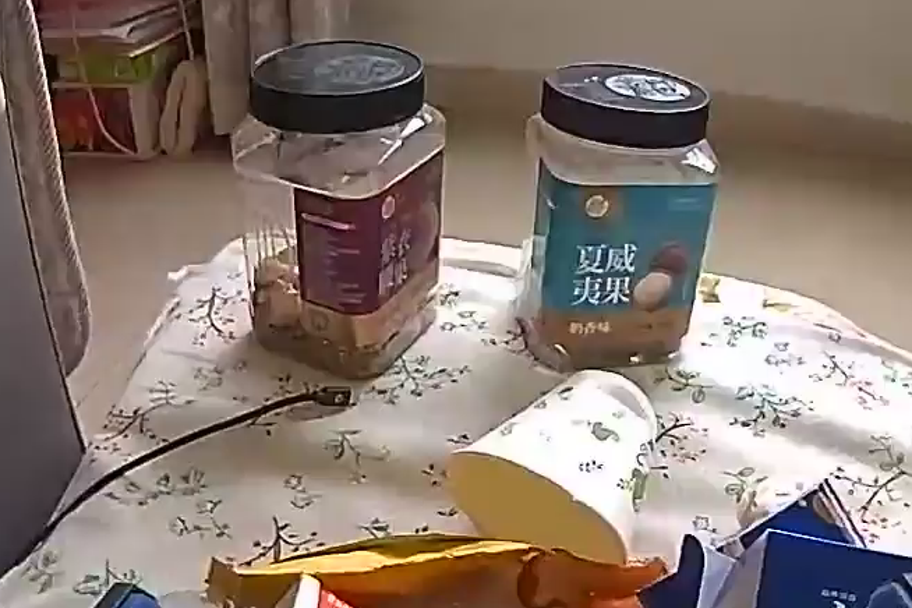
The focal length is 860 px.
Query: The paper cup — how wide is it in reality? Tell me briefly.
Result: Somewhere near 75 mm.
Query: i need the depth for the paper cup
Tell me briefly.
Result: That's 349 mm.
